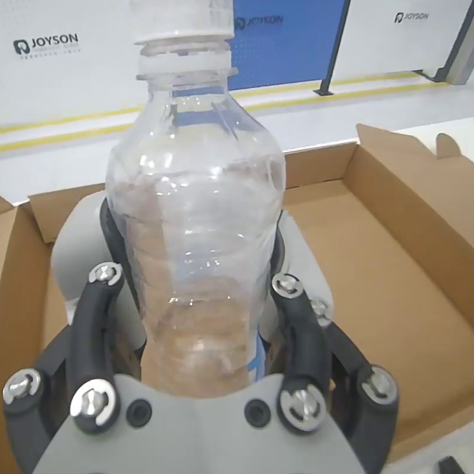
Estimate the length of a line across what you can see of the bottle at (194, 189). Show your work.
Actual size ≈ 6.4 cm
Edges: (106, 177), (282, 201)
Size in the image = sqrt((282 - 106)^2 + (201 - 177)^2) = 178 px
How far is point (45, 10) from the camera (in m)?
1.705
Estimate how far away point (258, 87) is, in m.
2.475
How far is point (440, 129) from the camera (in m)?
0.559
